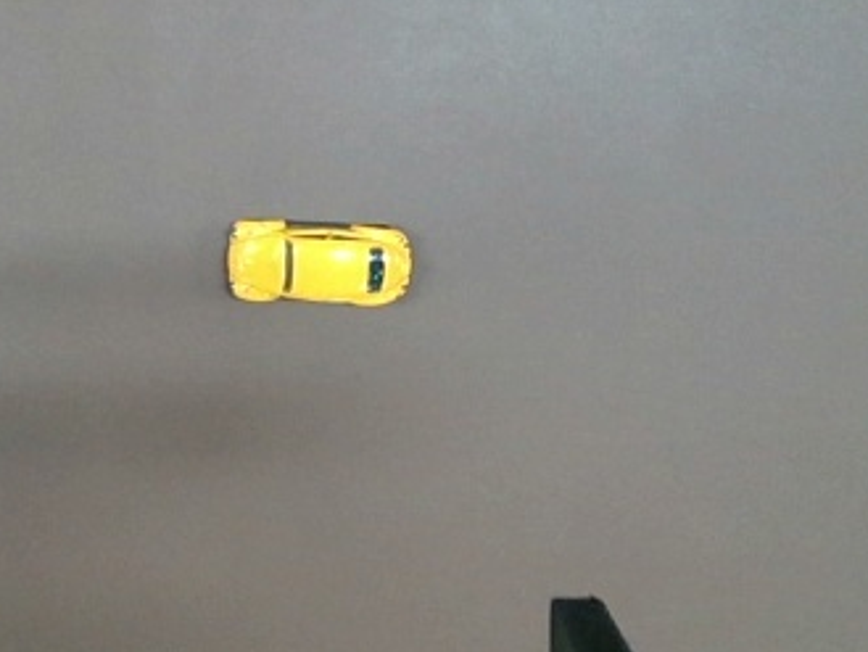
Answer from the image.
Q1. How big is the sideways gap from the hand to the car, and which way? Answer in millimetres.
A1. 15mm right

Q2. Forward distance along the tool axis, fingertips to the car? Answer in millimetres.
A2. 406mm

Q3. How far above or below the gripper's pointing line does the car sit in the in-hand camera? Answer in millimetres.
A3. 3mm up

